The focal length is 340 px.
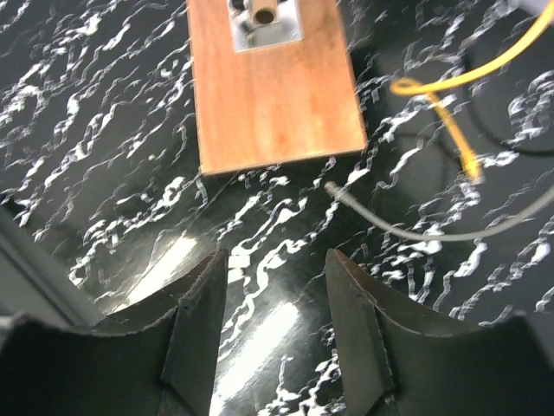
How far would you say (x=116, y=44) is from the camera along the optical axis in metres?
0.528

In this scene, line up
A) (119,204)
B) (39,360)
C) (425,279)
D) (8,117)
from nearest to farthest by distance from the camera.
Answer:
1. (39,360)
2. (425,279)
3. (119,204)
4. (8,117)

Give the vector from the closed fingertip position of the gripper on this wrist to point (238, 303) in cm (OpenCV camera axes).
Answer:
(-5.2, 9.9, 28.7)

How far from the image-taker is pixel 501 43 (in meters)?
0.470

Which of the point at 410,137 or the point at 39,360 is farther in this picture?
the point at 410,137

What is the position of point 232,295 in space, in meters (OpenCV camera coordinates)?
(-0.062, 0.109, 0.438)

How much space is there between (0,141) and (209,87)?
13.23 inches

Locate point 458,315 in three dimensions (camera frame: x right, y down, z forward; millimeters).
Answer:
(217, 126, 409)

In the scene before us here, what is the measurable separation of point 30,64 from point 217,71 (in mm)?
314

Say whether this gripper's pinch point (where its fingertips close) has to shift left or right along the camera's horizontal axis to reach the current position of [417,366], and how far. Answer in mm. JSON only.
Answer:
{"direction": "right", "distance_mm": 24}

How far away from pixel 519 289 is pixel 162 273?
17.79 inches

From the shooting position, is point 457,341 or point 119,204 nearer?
point 457,341

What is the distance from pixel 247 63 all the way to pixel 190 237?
0.849 feet

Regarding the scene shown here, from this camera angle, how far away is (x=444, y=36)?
48.0cm

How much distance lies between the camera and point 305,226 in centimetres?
44.7

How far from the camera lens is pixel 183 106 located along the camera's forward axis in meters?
0.496

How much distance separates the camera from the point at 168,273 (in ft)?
1.482

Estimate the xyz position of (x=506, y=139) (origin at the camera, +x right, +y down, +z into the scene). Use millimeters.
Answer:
(299, -95, 444)

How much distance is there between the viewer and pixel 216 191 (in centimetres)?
46.7

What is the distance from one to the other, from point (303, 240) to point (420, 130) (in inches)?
8.57

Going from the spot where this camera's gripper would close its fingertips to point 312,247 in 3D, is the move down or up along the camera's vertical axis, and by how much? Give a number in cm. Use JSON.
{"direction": "down", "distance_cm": 2.7}

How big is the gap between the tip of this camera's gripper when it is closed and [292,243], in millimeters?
296

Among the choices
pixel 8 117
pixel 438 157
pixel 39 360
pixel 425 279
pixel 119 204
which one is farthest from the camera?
pixel 8 117

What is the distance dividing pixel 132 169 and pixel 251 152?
0.576ft

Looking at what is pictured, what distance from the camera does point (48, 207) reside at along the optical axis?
0.486m

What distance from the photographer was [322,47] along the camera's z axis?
480 mm

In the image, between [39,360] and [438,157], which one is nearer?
[39,360]
